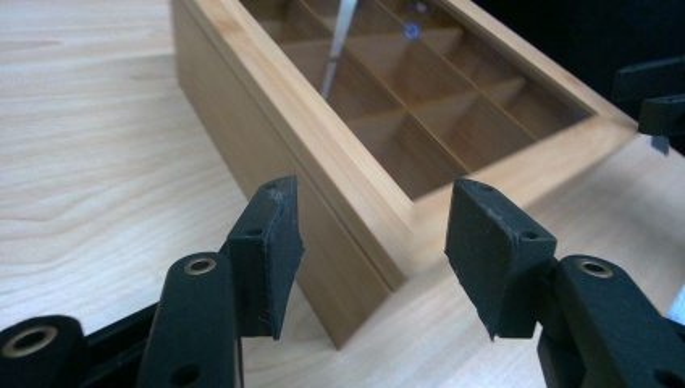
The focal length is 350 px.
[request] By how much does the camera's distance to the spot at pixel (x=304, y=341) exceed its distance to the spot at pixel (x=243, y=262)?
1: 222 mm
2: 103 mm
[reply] 2
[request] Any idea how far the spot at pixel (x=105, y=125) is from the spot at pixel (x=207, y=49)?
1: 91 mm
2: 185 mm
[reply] 1
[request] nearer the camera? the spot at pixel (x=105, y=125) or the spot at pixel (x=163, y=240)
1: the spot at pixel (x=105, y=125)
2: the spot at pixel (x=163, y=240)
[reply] 2
